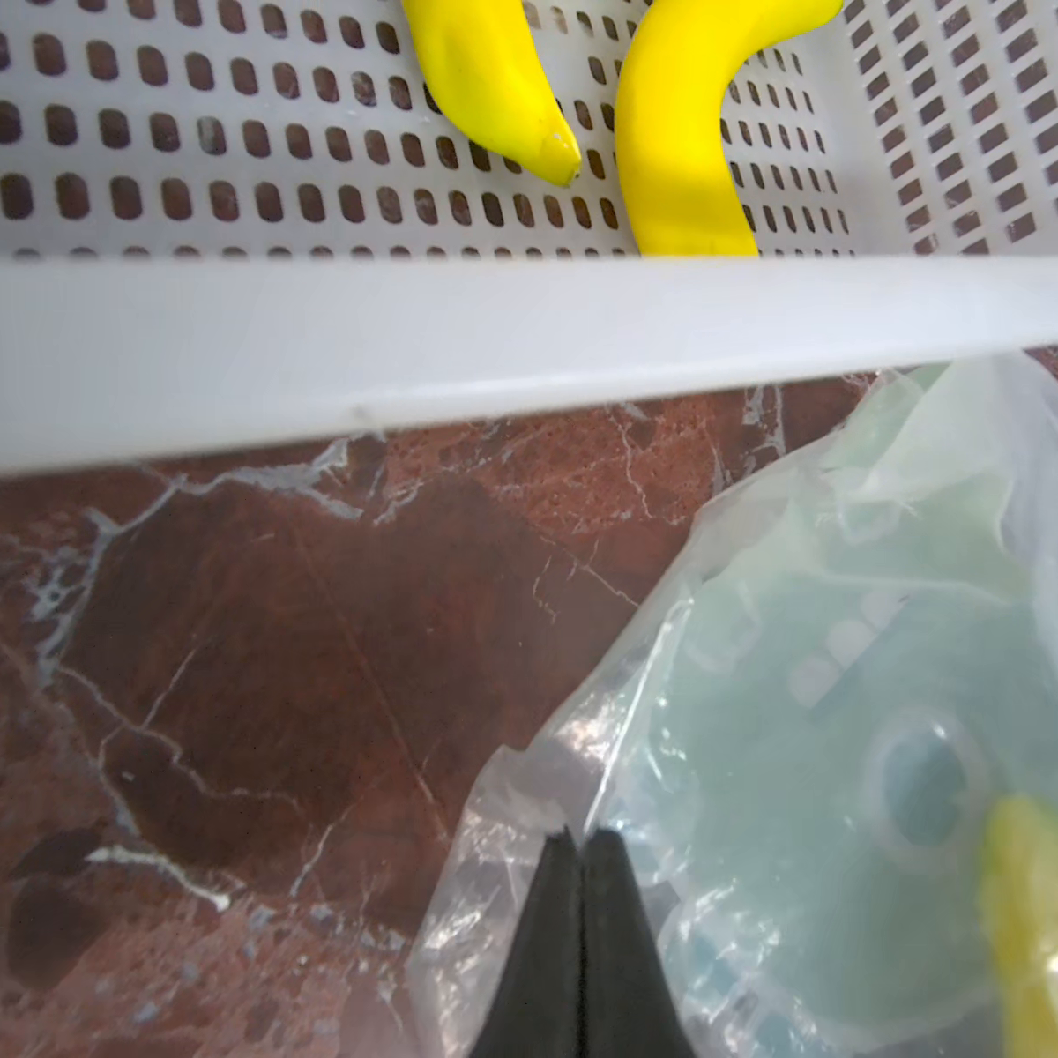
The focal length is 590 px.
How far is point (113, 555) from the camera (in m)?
0.12
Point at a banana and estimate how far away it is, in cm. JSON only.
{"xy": [486, 78], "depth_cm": 15.0}
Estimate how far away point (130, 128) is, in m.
0.13
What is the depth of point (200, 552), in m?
0.13
